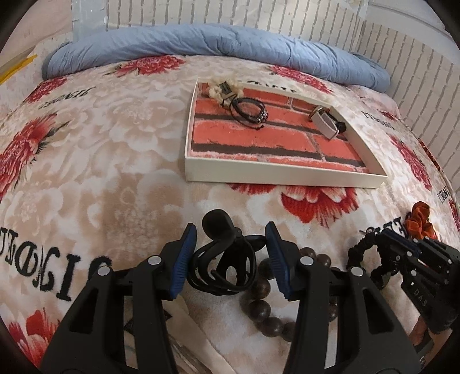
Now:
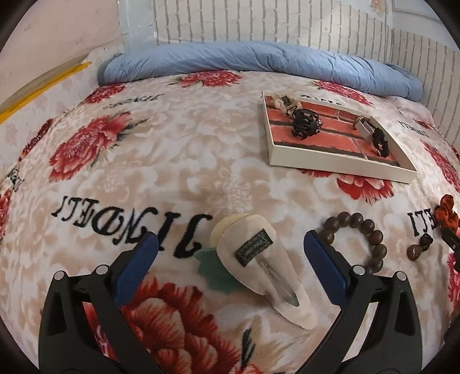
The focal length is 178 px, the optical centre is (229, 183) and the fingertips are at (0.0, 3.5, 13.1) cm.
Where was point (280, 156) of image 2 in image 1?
[197, 169]
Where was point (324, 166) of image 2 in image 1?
[262, 179]
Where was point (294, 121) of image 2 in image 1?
[231, 114]
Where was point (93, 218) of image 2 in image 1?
[15, 255]
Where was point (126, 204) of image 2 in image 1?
[37, 238]
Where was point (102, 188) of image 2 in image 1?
[20, 216]
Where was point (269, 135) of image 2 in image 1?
[188, 139]
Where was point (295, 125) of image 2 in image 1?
[232, 118]
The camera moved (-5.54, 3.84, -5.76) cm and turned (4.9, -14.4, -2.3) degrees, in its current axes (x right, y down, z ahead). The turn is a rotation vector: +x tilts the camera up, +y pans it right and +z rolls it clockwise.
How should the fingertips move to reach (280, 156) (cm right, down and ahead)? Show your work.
In image 1: (197, 169)
Lens distortion: small
Without the rotation = (197, 169) rotated by (-4.9, 14.4, 2.3) degrees = (242, 184)
Disparity in x = 242 − 280 = -38 px
Pixels from centre = 242 − 229 = 13 px
Depth = (focal length × move right − pixels from centre × move ahead) / disparity = (178 × (-5.54) − 13 × (-5.76)) / (-38) = (-986.12 − (-74.88)) / (-38) = -911.24 / (-38) = 24.0 cm
Right of the camera ≈ 7.1 cm
Down from the camera ≈ -3.8 cm
Offset = (right, down, depth) − fingertips = (7.1, -3.8, 24.0) − (0.0, 3.5, 13.1) = (7.1, -7.3, 10.9) cm
Would closing now pinch that exact spot? no
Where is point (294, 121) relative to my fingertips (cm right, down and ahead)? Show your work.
In image 1: (231, 114)
Lens distortion: too large to triangulate
Depth by eye ≈ 29.7 cm
Right of the camera ≈ 11.8 cm
Down from the camera ≈ -11.2 cm
Offset = (right, down, depth) − fingertips = (11.8, -11.2, 29.7) − (0.0, 3.5, 13.1) = (11.8, -14.7, 16.6) cm
Would closing now pinch that exact spot? no
